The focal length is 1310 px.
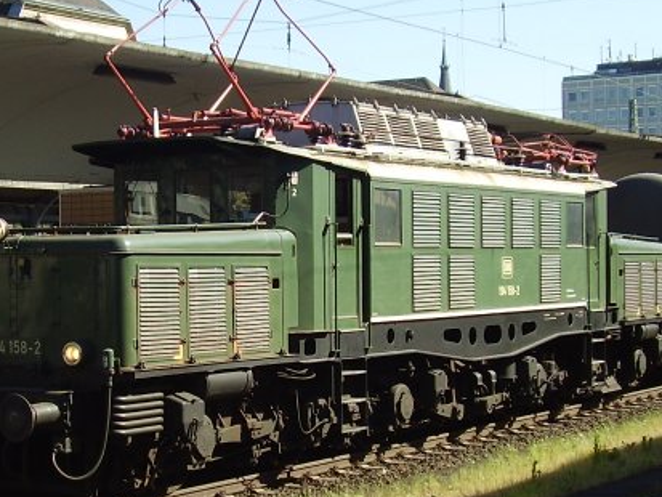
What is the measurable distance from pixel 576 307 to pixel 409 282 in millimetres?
4728

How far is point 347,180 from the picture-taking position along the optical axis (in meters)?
14.5

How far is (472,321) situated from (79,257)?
20.7 ft

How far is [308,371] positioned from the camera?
46.3 ft

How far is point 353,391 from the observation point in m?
14.8

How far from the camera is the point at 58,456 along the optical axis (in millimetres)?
11838

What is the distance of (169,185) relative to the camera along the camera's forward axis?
1371 cm

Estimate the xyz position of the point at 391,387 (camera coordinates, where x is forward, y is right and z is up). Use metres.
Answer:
(15.58, 0.72, -1.65)

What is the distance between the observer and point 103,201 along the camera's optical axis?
47.1 feet

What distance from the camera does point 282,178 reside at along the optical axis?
13586 millimetres

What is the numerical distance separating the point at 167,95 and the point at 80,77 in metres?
2.42

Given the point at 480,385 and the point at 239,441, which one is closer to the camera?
the point at 239,441

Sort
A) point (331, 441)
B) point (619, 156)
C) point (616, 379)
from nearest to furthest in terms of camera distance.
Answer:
point (331, 441) → point (616, 379) → point (619, 156)

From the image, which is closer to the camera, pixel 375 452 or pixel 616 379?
pixel 375 452

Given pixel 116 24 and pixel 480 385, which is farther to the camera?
pixel 116 24

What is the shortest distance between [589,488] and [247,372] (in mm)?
3752

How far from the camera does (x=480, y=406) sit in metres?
17.4

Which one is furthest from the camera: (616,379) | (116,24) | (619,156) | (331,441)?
(116,24)

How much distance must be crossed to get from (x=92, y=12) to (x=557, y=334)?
47666 millimetres

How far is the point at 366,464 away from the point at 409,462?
0.60 metres

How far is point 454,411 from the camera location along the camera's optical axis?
55.0ft

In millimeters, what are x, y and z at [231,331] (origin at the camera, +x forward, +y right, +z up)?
(12824, -979, -813)

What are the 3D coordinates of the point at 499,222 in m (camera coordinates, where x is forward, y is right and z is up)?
(17.19, 2.18, 0.34)
